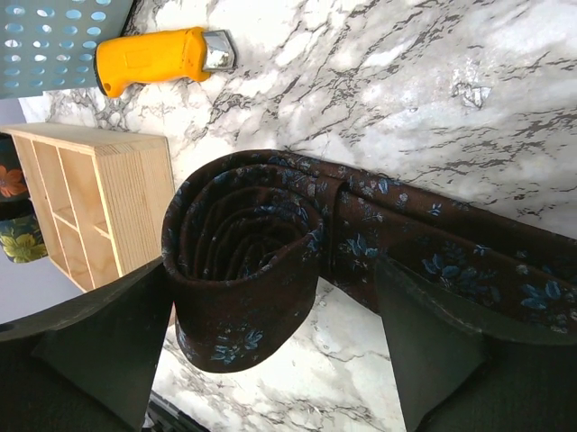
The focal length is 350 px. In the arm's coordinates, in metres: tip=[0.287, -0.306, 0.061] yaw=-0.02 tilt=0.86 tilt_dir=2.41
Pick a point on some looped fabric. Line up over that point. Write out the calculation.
Looped fabric: at (261, 222)
Spot straight below the gripper: (275, 265)
Offset right in the picture ≈ -0.032 m
Offset up in the picture ≈ 0.004 m
Picture right, in the arm's axes = (cos(yaw), sin(yaw)) = (cos(-0.02), sin(-0.02)) = (1.000, -0.020)
Picture up, in the arm's axes = (-sin(yaw), cos(yaw)) = (0.020, 1.000)
Move = offset right · picture right + offset up · picture up = -0.032 · (1.000, -0.020) + 0.004 · (0.020, 1.000) = (-0.032, 0.005) m
Goal = tip + move = (0.287, -0.306) + (-0.032, 0.005) = (0.255, -0.301) m
Length of the move = √((-0.032)² + 0.005²) = 0.032 m
Lined up already (within 0.02 m)? 0.032 ≥ 0.02, so no
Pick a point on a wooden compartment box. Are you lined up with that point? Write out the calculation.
Wooden compartment box: at (101, 184)
Spot straight below the gripper: (275, 265)
Offset right in the picture ≈ -0.157 m
Offset up in the picture ≈ 0.010 m
Picture right, in the arm's axes = (cos(yaw), sin(yaw)) = (cos(-0.02), sin(-0.02)) = (1.000, -0.020)
Picture up, in the arm's axes = (-sin(yaw), cos(yaw)) = (0.020, 1.000)
Move = offset right · picture right + offset up · picture up = -0.157 · (1.000, -0.020) + 0.010 · (0.020, 1.000) = (-0.157, 0.013) m
Goal = tip + move = (0.287, -0.306) + (-0.157, 0.013) = (0.130, -0.293) m
Length of the move = √((-0.157)² + 0.013²) = 0.158 m
Lined up (within 0.02 m)? 0.158 ≥ 0.02, so no
